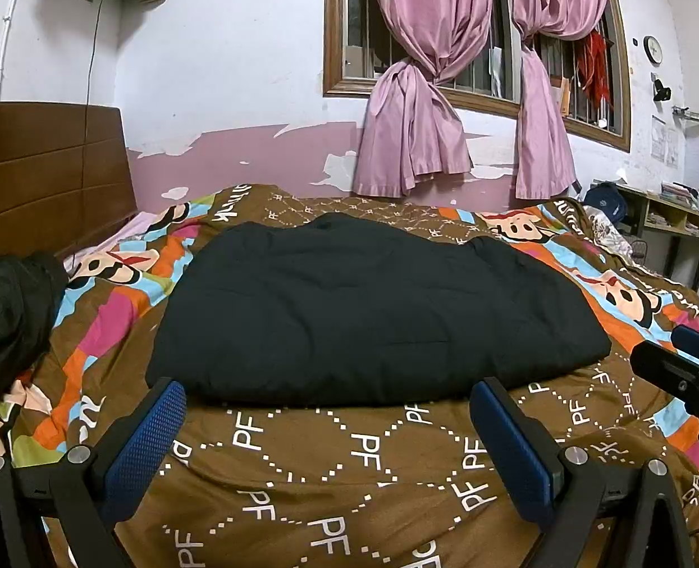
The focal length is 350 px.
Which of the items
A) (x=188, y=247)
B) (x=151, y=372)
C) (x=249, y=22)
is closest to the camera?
(x=151, y=372)

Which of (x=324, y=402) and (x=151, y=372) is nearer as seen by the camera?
(x=151, y=372)

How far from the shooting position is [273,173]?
132.3 cm

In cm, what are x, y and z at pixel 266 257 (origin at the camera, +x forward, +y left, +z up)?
(36.1, 8.9, 2.8)

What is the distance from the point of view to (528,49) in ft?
3.971

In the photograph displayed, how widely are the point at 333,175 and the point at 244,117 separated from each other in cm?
44.0

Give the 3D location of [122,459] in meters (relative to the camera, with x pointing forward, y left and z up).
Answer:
(0.063, 0.055, -0.044)

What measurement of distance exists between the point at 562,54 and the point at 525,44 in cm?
26.9

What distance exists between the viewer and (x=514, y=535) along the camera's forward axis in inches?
6.36

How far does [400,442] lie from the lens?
0.285 meters

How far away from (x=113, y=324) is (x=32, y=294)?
0.497 feet

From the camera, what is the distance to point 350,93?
122.4 centimetres

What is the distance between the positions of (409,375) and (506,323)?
122 millimetres

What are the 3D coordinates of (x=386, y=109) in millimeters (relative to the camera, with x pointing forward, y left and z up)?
(1219, -154, 678)

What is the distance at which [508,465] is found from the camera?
79 mm

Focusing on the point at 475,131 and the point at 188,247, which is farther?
the point at 475,131

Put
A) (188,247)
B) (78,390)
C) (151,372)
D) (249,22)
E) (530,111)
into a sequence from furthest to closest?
1. (530,111)
2. (249,22)
3. (188,247)
4. (78,390)
5. (151,372)

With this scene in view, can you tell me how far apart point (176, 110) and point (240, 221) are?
70.1 centimetres

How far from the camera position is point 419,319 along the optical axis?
30.6cm

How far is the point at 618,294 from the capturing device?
26.95 inches

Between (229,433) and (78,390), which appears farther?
(78,390)

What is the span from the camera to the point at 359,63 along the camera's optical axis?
124.6 centimetres

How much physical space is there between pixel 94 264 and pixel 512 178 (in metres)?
1.624
